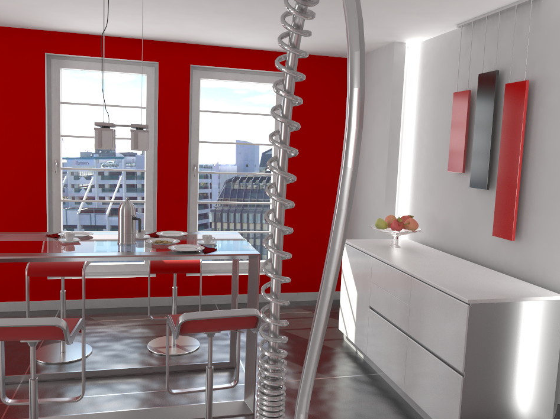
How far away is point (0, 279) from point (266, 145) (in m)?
2.86

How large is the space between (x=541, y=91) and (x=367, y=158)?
213cm

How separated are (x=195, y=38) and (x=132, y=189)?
62.6 inches

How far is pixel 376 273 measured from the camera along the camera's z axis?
3.79 meters

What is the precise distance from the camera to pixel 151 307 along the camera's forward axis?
5246mm

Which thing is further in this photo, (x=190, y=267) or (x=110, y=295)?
(x=110, y=295)

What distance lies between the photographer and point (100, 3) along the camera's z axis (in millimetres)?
3756

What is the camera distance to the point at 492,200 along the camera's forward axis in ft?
11.8

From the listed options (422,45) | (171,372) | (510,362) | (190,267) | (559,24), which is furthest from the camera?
(422,45)

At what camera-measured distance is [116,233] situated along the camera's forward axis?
3.62 meters

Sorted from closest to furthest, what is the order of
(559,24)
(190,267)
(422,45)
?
(559,24) < (190,267) < (422,45)

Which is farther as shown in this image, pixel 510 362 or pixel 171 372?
pixel 171 372

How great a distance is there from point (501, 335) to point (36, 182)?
4146mm

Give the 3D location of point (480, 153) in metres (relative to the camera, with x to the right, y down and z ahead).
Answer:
(1.39, -0.39, 3.62)

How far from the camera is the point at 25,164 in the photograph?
4862mm

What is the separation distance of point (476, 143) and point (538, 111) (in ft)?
1.80

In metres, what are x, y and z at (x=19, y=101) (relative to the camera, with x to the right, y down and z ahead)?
(-2.36, -0.98, 4.79)

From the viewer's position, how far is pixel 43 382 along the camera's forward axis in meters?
3.55

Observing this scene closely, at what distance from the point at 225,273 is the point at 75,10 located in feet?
9.25

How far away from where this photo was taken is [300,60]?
537cm

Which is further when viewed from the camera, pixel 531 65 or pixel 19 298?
pixel 19 298

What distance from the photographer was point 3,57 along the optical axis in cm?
472

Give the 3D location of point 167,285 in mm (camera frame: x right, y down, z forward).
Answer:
(-1132, 771, 5314)
